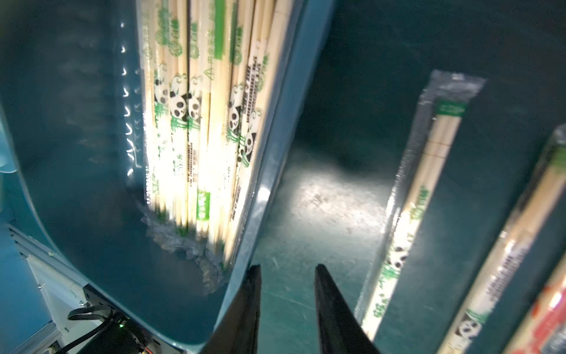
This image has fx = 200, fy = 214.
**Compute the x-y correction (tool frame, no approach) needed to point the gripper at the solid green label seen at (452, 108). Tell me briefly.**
Jog 80 millimetres to the right and 70 millimetres up.

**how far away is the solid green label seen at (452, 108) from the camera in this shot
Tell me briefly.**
94 millimetres.

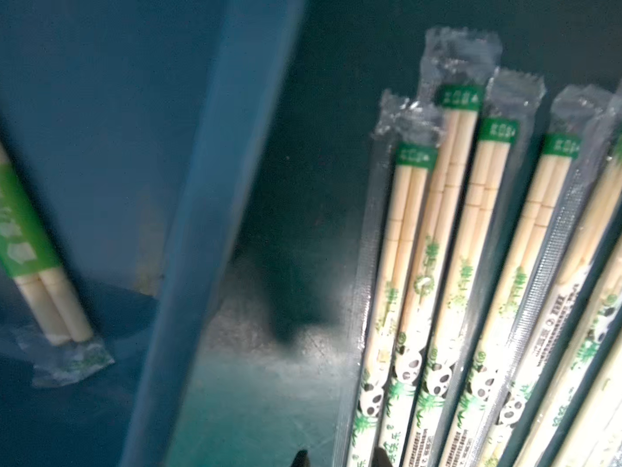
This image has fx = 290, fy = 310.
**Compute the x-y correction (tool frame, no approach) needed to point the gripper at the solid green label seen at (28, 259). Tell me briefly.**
Jog 97 millimetres to the left and 51 millimetres up.

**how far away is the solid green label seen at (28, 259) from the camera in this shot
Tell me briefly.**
90 millimetres.

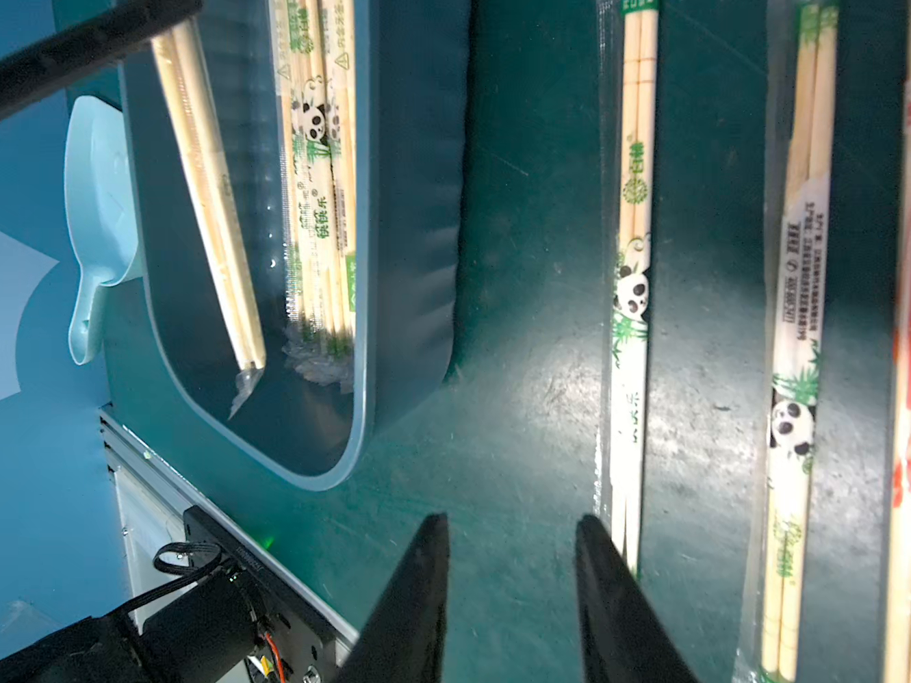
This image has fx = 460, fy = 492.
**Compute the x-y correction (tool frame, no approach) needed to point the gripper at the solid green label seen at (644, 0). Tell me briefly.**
Jog 44 millimetres to the right and 100 millimetres up.

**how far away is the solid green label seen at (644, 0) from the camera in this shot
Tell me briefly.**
144 millimetres.

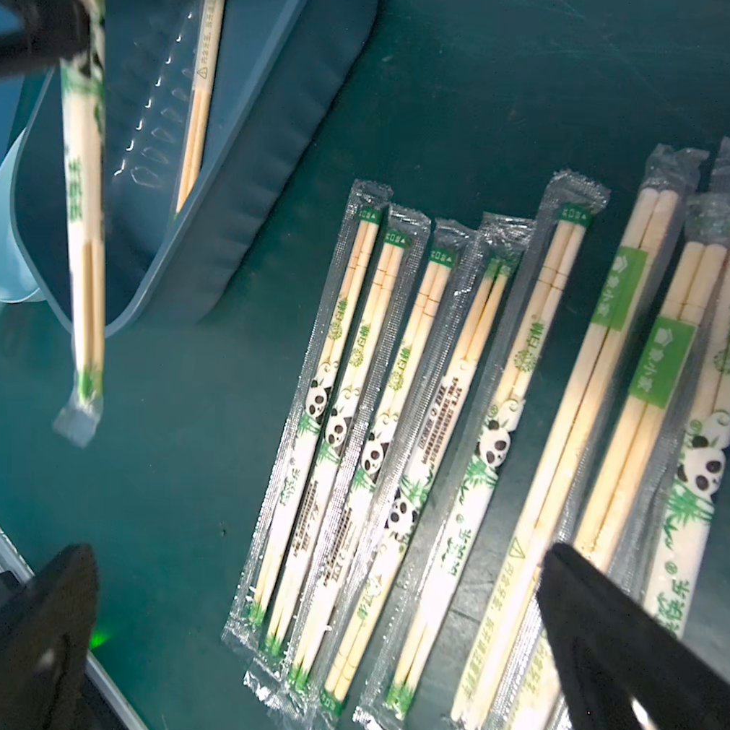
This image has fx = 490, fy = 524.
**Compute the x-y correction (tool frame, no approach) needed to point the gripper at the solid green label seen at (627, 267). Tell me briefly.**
Jog 113 millimetres to the right and 24 millimetres up.

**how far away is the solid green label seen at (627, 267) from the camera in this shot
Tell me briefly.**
173 millimetres.

